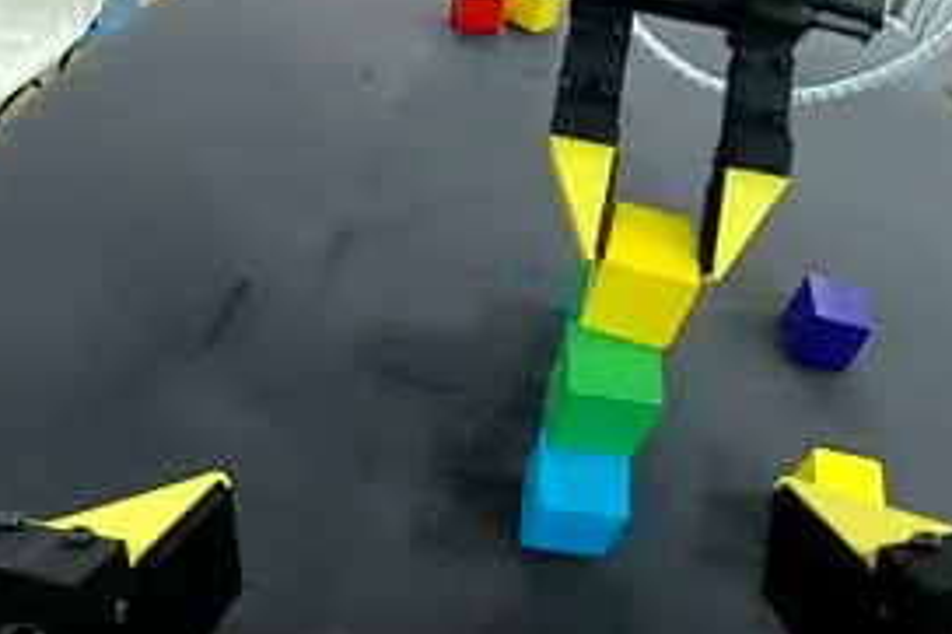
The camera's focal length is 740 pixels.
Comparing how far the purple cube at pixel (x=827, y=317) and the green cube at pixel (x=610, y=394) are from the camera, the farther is the purple cube.
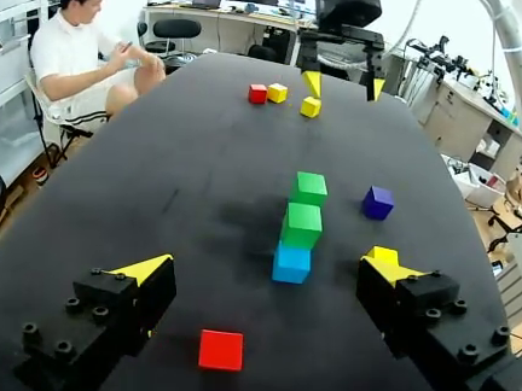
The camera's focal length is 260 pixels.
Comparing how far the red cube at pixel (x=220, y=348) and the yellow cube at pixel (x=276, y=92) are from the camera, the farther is the yellow cube.
